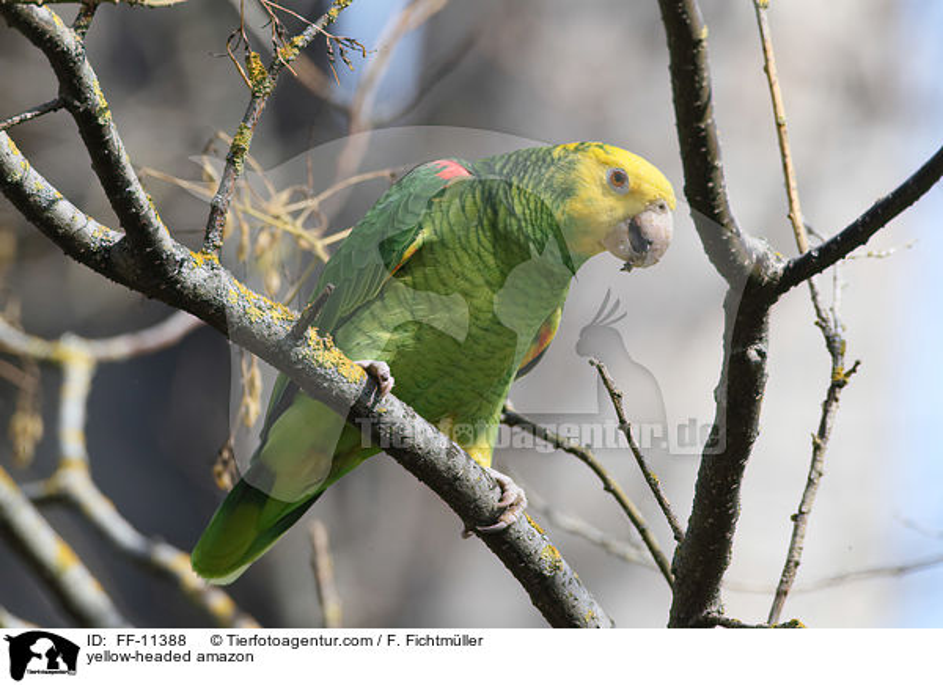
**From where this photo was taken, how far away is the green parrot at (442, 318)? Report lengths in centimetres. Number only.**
66.6

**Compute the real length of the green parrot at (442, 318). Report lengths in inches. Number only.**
13.8

